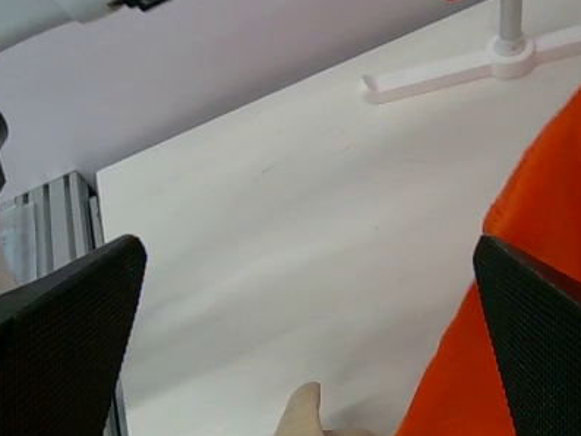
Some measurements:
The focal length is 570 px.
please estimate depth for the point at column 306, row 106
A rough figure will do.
73 cm
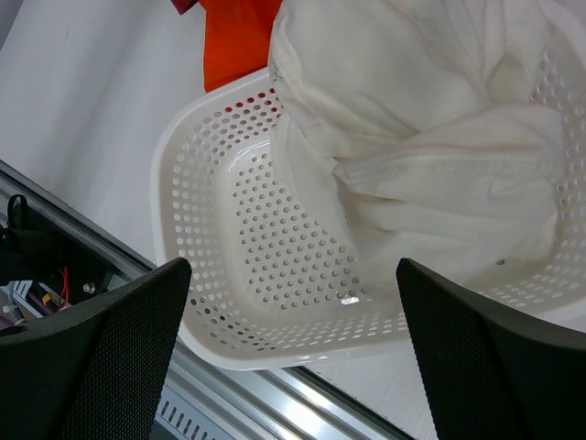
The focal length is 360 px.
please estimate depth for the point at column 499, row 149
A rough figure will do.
21 cm
